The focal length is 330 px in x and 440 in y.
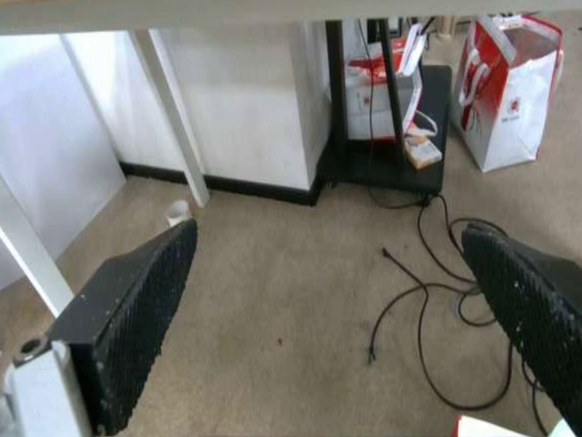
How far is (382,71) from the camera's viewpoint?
3.529 feet

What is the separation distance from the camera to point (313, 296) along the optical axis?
3.063ft

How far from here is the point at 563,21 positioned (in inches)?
66.90

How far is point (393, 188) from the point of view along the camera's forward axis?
41.80 inches

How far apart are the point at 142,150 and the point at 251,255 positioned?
64.7cm

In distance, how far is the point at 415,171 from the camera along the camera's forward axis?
3.483 ft

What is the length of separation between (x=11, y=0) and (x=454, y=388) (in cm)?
83.4

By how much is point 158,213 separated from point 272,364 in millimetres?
721

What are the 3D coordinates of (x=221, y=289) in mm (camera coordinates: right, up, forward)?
(-213, -164, 1012)

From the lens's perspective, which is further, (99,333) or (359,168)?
(359,168)

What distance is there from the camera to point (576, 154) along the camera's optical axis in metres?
1.09

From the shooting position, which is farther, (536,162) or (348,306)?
(536,162)

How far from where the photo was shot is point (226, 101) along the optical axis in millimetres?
1068

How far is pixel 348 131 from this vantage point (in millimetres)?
1141

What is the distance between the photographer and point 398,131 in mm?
1032

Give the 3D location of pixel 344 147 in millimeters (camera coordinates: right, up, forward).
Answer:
(186, 187, 1140)

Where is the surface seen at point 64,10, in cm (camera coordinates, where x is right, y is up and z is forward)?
(-14.2, 9.8, 20.5)

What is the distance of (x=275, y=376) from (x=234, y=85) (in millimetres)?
657

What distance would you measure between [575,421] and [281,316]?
86.3 centimetres

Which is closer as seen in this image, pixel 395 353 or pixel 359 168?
pixel 395 353

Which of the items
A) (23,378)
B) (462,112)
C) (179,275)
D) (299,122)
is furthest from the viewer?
(462,112)

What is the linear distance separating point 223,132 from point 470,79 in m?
0.87

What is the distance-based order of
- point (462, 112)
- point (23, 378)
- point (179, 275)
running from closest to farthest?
point (23, 378) → point (179, 275) → point (462, 112)
